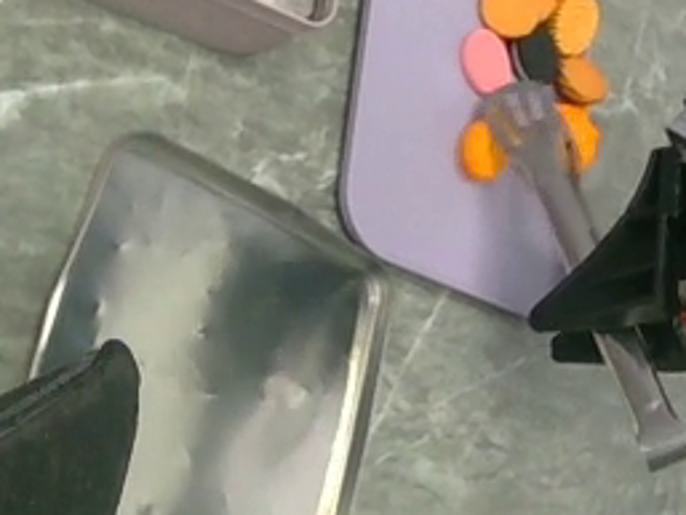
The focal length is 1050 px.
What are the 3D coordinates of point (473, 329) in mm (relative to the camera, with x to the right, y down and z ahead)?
(83, 45, 650)

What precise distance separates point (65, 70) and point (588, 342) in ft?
1.002

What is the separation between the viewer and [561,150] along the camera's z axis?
26.07 inches

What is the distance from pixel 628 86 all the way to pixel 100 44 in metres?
0.476

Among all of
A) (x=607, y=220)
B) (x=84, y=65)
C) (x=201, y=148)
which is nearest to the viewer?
(x=84, y=65)

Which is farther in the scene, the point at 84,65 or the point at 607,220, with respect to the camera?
the point at 607,220

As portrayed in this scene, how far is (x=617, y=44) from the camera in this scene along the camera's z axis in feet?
2.690

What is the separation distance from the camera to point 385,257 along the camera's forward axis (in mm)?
591

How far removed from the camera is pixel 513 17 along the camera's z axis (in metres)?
0.693

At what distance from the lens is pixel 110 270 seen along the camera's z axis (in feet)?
1.576

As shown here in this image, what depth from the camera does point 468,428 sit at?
2.089 ft

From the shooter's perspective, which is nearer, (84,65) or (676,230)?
(84,65)

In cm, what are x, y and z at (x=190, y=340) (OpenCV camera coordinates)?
(-7.0, 3.9, 50.5)

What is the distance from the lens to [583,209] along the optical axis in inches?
25.35

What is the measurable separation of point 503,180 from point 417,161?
0.083 m

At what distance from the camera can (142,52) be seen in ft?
1.663

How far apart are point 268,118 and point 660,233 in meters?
0.213

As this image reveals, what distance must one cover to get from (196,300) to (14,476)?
1.299 ft

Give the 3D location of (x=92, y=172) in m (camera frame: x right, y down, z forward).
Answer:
(-0.110, -0.038, 0.481)

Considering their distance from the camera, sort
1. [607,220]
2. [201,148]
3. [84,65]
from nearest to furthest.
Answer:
[84,65], [201,148], [607,220]

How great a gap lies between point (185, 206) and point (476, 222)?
217 mm

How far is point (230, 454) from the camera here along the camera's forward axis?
1.681 ft
